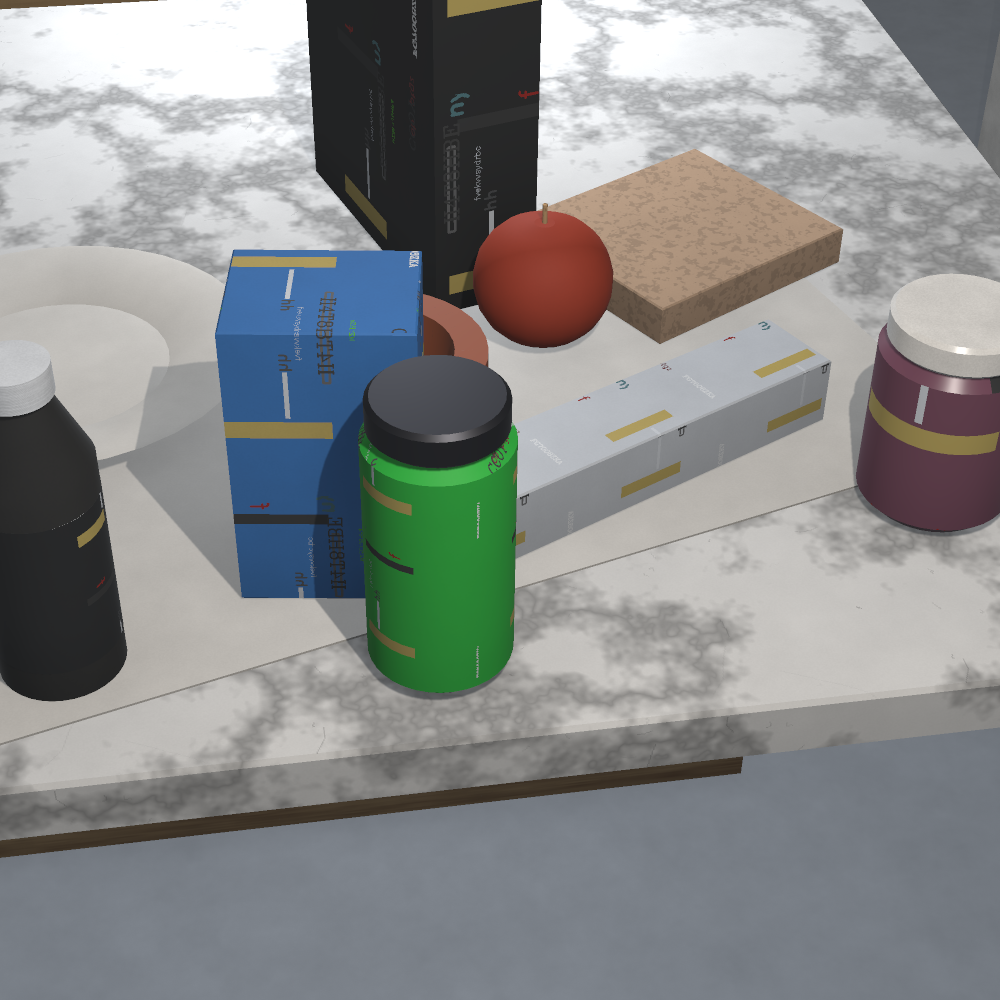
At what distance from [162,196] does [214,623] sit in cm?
37.2

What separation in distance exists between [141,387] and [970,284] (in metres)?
0.394

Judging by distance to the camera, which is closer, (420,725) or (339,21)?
(420,725)

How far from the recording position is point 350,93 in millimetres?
983

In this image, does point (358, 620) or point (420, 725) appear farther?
point (358, 620)

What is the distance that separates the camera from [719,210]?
39.38 inches

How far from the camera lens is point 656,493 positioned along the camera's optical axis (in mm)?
836

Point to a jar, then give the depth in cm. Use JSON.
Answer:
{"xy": [936, 406], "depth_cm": 77.2}

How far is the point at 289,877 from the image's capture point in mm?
1753

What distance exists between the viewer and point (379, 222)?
996 millimetres

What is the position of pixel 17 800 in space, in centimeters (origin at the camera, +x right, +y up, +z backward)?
(-18.4, -11.5, -69.7)

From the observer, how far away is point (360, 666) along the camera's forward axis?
0.748 m

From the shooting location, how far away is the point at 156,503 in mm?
829

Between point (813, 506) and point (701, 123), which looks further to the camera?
point (701, 123)

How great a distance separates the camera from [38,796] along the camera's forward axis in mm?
698

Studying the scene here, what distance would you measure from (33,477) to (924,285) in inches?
15.22

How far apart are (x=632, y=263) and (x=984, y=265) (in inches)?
7.94

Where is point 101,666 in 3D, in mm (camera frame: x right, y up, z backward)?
(-159, -66, -730)
